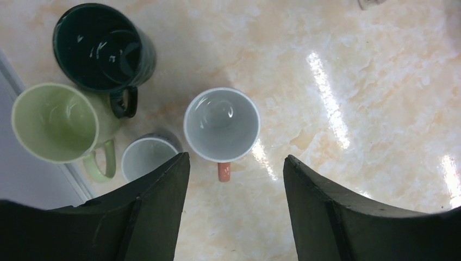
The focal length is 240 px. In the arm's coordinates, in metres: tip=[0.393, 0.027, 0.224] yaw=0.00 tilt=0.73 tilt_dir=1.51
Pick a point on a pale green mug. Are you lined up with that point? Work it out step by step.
Pale green mug: at (64, 122)
Going straight down, the gripper lands at: (226, 124)
Offset right in the picture ~ -0.219 m
Offset up in the picture ~ 0.005 m
Picture right, in the arm's axes = (cos(yaw), sin(yaw)) = (cos(0.00), sin(0.00)) = (1.000, 0.000)
Picture up, in the arm's axes = (-sin(yaw), cos(yaw)) = (0.000, 1.000)
Move = offset right * picture right + offset up * picture up = -0.219 * (1.000, 0.000) + 0.005 * (0.000, 1.000) = (-0.219, 0.005) m
Goal = tip + move = (0.393, 0.027) + (-0.219, 0.005) = (0.174, 0.032) m
Distance to move = sqrt((-0.219)**2 + 0.005**2) = 0.219 m
Lined up (within 0.02 m)? 0.219 >= 0.02, so no
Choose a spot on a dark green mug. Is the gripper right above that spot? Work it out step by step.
Dark green mug: at (104, 51)
Going straight down, the gripper lands at: (226, 124)
Offset right in the picture ~ -0.164 m
Offset up in the picture ~ 0.100 m
Picture right, in the arm's axes = (cos(yaw), sin(yaw)) = (cos(0.00), sin(0.00)) = (1.000, 0.000)
Picture up, in the arm's axes = (-sin(yaw), cos(yaw)) = (0.000, 1.000)
Move = offset right * picture right + offset up * picture up = -0.164 * (1.000, 0.000) + 0.100 * (0.000, 1.000) = (-0.164, 0.100) m
Goal = tip + move = (0.393, 0.027) + (-0.164, 0.100) = (0.229, 0.127) m
Distance to move = sqrt((-0.164)**2 + 0.100**2) = 0.192 m
Lined up (within 0.02 m)? 0.192 >= 0.02, so no
